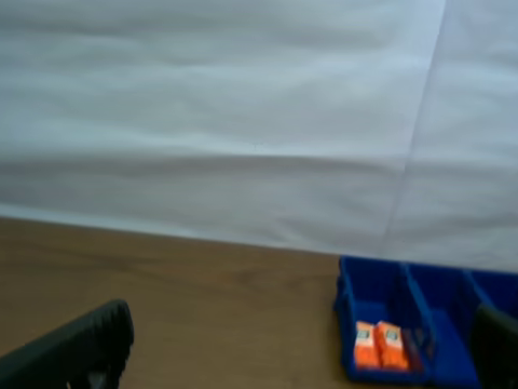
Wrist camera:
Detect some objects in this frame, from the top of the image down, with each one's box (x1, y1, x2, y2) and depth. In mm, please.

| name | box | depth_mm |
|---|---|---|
| orange small box | [354, 321, 380, 368] | 433 |
| orange small box | [376, 321, 409, 371] | 445 |

